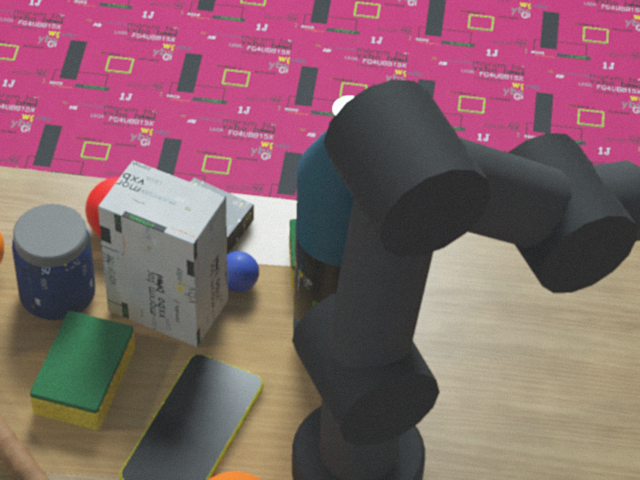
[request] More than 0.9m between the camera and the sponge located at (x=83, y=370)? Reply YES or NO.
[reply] YES.
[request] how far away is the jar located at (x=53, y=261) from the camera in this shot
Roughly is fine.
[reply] 1.8m.
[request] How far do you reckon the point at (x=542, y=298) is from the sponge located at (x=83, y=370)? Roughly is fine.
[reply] 0.5m.
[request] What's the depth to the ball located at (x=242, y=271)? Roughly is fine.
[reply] 1.9m.
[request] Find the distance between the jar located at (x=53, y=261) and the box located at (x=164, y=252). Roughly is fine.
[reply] 0.1m.
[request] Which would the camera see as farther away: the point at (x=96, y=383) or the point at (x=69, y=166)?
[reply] The point at (x=69, y=166).
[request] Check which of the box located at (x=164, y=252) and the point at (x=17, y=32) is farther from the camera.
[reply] The point at (x=17, y=32).
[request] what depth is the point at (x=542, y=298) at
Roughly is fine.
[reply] 1.9m.
